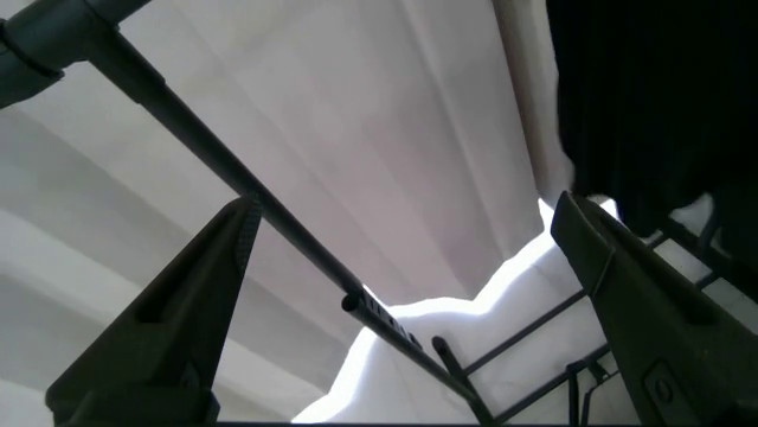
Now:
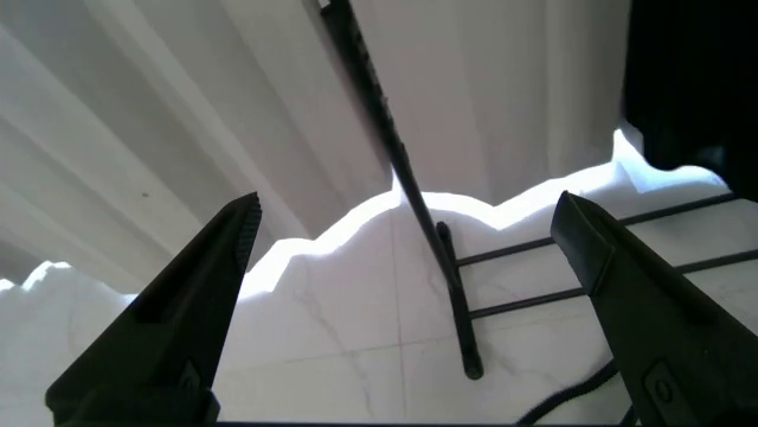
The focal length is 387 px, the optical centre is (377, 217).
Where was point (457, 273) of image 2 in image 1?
[468, 384]
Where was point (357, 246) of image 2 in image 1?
[366, 383]
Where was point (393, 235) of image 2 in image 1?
[396, 364]
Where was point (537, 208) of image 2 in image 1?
[510, 296]
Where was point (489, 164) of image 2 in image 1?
[459, 275]
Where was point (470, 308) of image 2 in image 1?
[493, 415]
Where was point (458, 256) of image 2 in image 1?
[463, 366]
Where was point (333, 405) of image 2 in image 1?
out of view
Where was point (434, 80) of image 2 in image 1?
[395, 234]
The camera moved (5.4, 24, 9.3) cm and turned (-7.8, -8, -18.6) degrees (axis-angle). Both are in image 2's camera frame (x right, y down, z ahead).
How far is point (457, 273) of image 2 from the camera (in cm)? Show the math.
Same point in image 1: (468, 384)
Lens distortion: small
Corrected for the turn = (468, 384) rotated by (7.8, 8, 18.6) degrees = (470, 358)
Parallax in y = 358 - 273 = 85 px
Pixels from centre = 358 - 217 = 141 px
Depth = (focal length * move down - pixels from centre * move ahead) / parallax = (387 * 24 - 141 * 9.3) / 85 = (9288 - 1311.3) / 85 = 7976.7 / 85 = 93.8 cm
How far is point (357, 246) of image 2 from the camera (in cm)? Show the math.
Same point in image 1: (366, 383)
Lens distortion: small
Corrected for the turn = (366, 383) rotated by (7.8, 8, 18.6) degrees = (377, 321)
Parallax in y = 321 - 246 = 75 px
Pixels from centre = 321 - 217 = 104 px
Depth = (focal length * move down - pixels from centre * move ahead) / parallax = (387 * 24 - 104 * 9.3) / 75 = (9288 - 967.2) / 75 = 8320.8 / 75 = 110.9 cm
